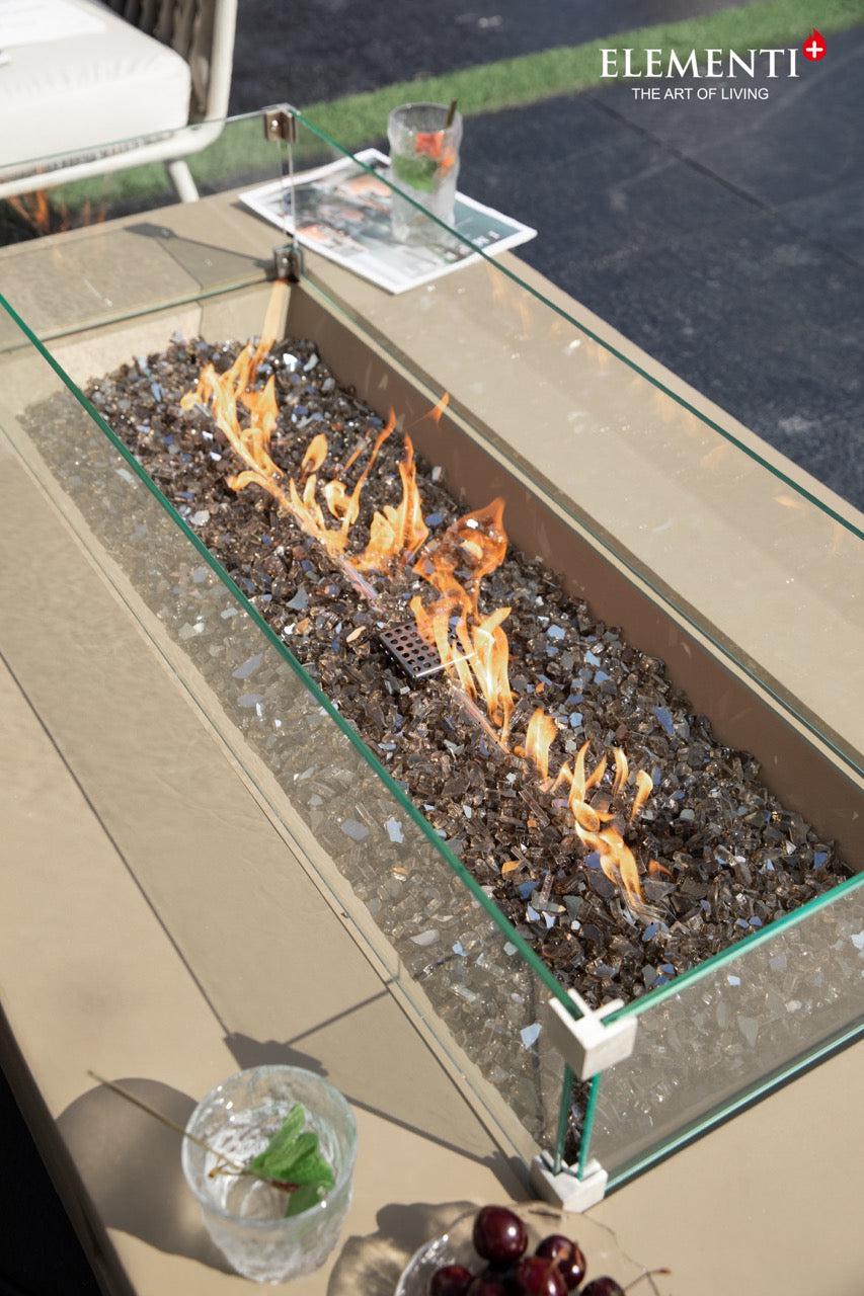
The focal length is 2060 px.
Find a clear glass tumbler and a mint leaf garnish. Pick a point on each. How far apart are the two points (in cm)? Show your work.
Clear glass tumbler: pixel (253, 1199), depth ~ 98.4 cm
Mint leaf garnish: pixel (295, 1162), depth ~ 96.7 cm
Gap across the image ~ 3.0 cm
Depth gap = 98.4 - 96.7 = 1.7 cm
Straight-line distance = sqrt(gap across the image**2 + depth gap**2) = sqrt(3.0**2 + 1.7**2) = 3.4 cm
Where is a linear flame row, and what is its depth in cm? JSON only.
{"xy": [445, 579], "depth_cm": 138.9}
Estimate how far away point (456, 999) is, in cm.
104.7
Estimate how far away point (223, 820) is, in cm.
115.3
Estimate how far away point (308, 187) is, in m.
1.561
